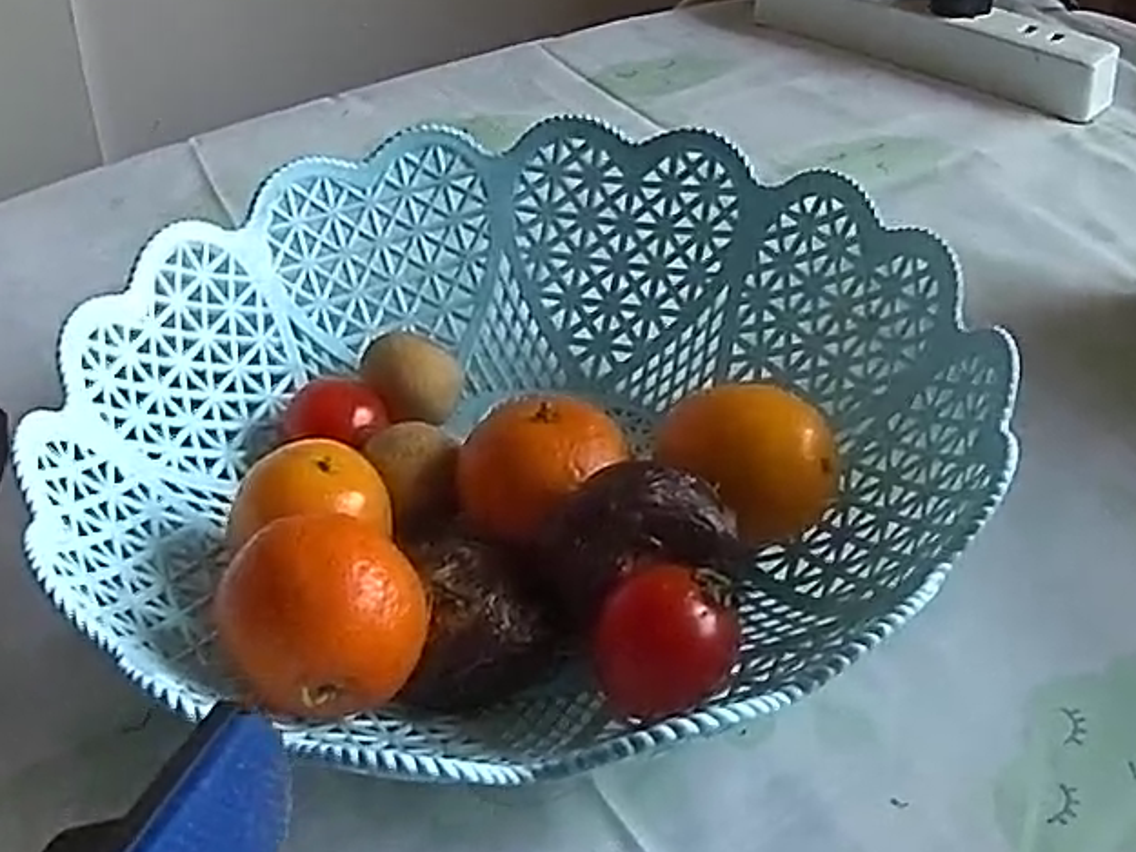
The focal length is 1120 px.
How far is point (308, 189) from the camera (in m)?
0.29
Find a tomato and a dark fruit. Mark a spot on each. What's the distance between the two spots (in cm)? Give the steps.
Tomato: at (669, 627), depth ≈ 19.7 cm
Dark fruit: at (638, 511), depth ≈ 21.8 cm
Offset in the image plane ≈ 2.0 cm
Depth offset = 21.8 - 19.7 = 2.1 cm
Total distance = √(offset in the image plane² + depth offset²) = √(2.0² + 2.1²) = 2.9 cm
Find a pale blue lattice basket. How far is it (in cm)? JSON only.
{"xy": [609, 266], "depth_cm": 31.8}
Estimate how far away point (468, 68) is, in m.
0.50
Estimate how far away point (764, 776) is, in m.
0.21
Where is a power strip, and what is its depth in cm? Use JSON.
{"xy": [1002, 53], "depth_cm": 49.0}
